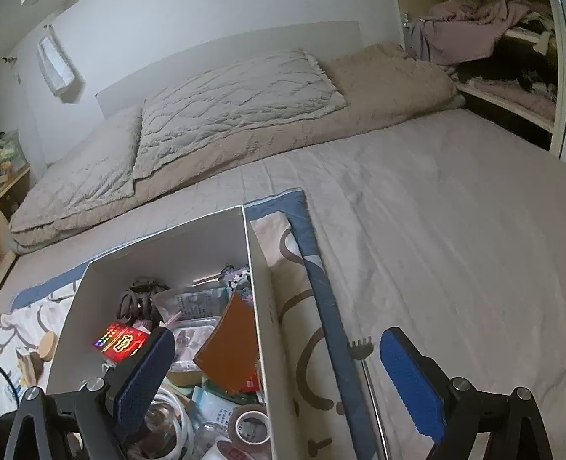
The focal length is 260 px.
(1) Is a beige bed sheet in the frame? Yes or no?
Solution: yes
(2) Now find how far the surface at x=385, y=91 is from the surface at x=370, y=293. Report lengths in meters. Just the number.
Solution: 0.711
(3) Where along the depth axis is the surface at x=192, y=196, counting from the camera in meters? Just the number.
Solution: 0.657
